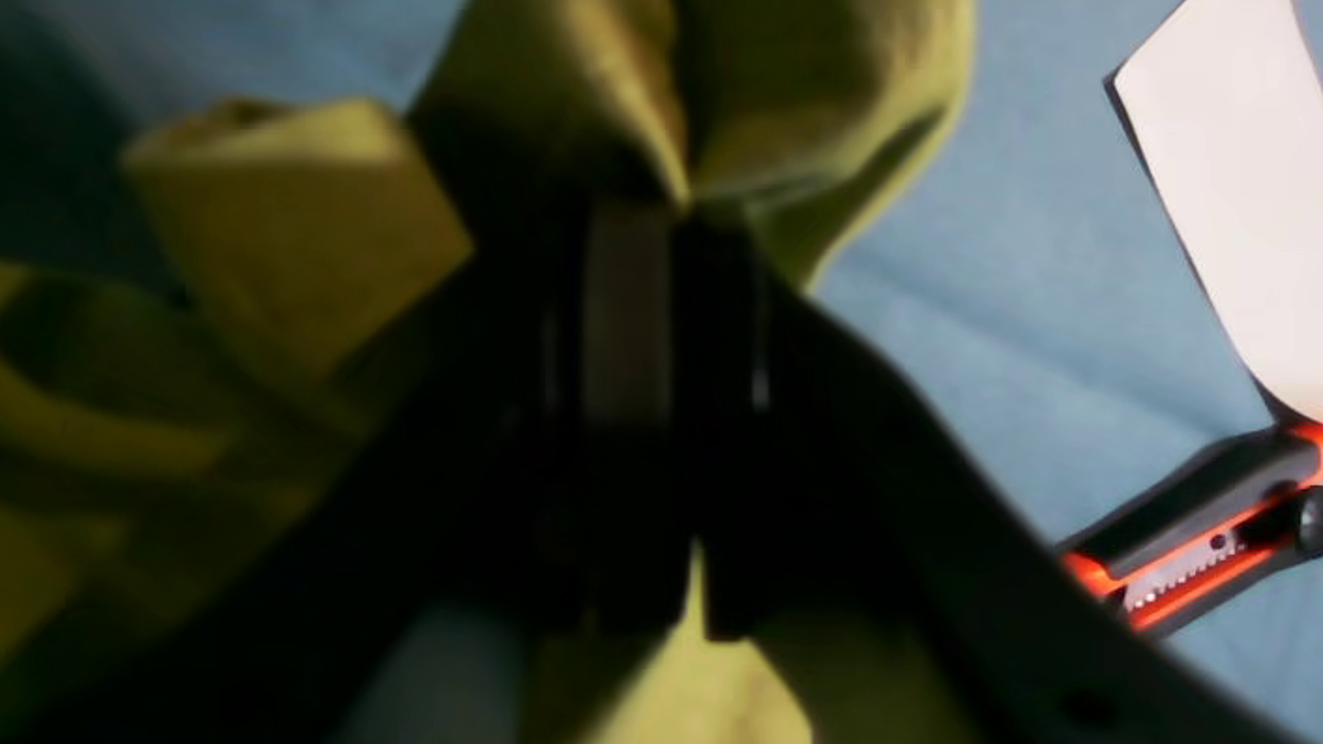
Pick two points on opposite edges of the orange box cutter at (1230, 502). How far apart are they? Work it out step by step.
True size ≈ 3.9 cm
Edge pixels: (1205, 450), (1267, 576)
Apparent size = √((1267 − 1205)² + (576 − 450)²) = 140 px
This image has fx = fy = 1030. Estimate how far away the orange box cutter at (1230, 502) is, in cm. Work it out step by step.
Distance from the camera = focal length × true size ÷ apparent size = 1030 × 3.9 ÷ 140 = 28.7 cm
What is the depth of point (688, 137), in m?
0.112
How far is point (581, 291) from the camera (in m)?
0.096
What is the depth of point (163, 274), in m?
0.159
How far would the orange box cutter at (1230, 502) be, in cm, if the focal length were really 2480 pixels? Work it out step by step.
Distance from the camera = focal length × true size ÷ apparent size = 2480 × 3.9 ÷ 140 = 69.1 cm
